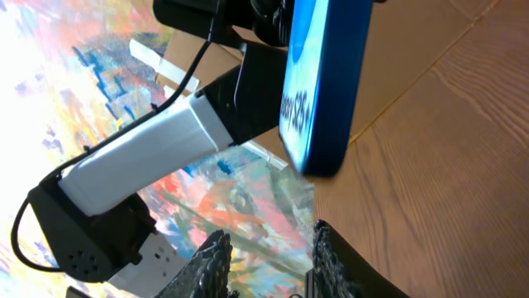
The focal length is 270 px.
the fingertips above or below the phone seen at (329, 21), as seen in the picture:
below
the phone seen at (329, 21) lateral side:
right
